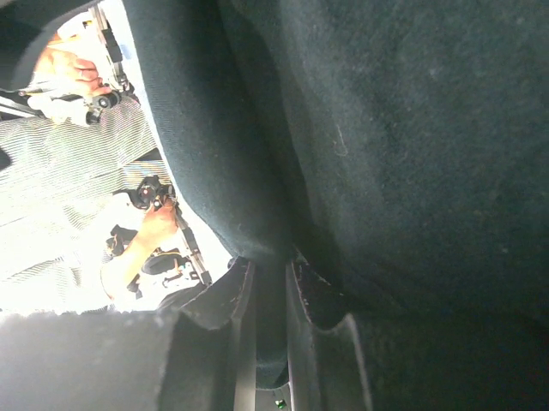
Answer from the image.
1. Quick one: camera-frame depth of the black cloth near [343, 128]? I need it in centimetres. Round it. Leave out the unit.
8
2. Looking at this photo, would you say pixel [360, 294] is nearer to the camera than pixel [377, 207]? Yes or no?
no
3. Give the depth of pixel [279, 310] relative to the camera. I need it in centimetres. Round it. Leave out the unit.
12
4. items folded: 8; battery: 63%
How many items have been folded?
8 items
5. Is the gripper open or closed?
Nearly closed, with a narrow gap
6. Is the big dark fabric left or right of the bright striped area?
Right
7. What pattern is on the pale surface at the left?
It has thin, fine parallel stripes.
